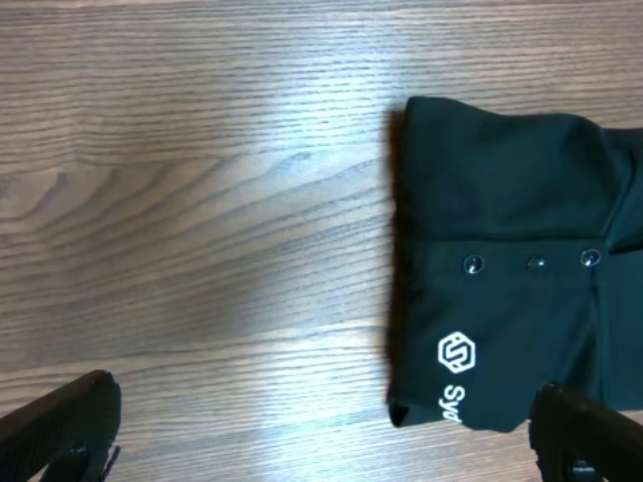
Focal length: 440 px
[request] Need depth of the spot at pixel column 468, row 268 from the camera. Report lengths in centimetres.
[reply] 25.5 cm, roughly.
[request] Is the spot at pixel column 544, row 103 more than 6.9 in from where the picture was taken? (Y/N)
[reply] Y.
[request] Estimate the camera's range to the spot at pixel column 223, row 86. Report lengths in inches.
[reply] Its depth is about 10.4 in.
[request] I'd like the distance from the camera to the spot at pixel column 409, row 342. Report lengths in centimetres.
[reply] 26.4 cm or so.
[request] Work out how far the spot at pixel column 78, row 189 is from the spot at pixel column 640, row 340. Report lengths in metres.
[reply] About 0.367 m apart.
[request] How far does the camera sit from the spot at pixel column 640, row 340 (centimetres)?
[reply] The depth is 27.6 cm.
